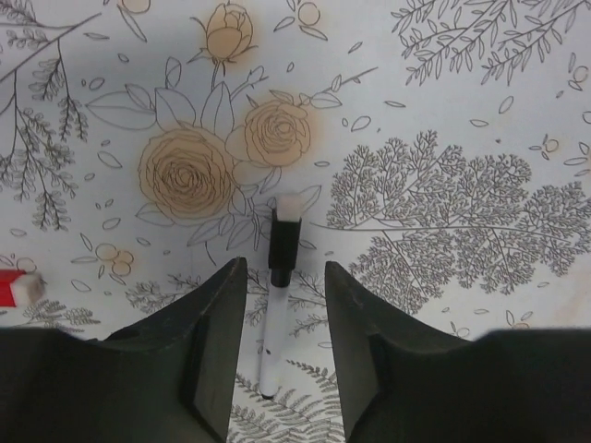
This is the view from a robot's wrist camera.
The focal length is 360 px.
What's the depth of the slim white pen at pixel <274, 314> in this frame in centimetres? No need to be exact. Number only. 18
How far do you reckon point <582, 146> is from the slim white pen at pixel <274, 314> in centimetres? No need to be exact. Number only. 16
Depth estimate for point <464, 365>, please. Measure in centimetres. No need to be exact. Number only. 4
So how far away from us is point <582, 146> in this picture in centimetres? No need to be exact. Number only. 15
